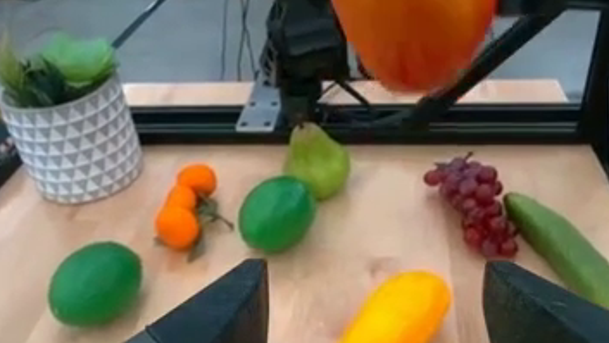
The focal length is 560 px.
Operator: Which is further off, the spot at pixel 449,316 or the spot at pixel 463,226?
Robot: The spot at pixel 463,226 is farther.
Operator: Is the spot at pixel 142,54 set back farther from the camera than the yellow pepper at 392,323? (Y/N)
Robot: Y
Operator: What's the 3D distance the spot at pixel 57,64 to the yellow pepper at 392,323? Give it in centimetres. A rough figure will do.
Robot: I'd say 43 cm.
Operator: How far does the camera sit from the spot at pixel 37,319? Give it in centimetres. A rough figure will do.
Robot: Estimated at 51 cm.
Operator: Which is farther away in this picture, the spot at pixel 57,64 or the spot at pixel 361,324?
Robot: The spot at pixel 57,64, I'd say.
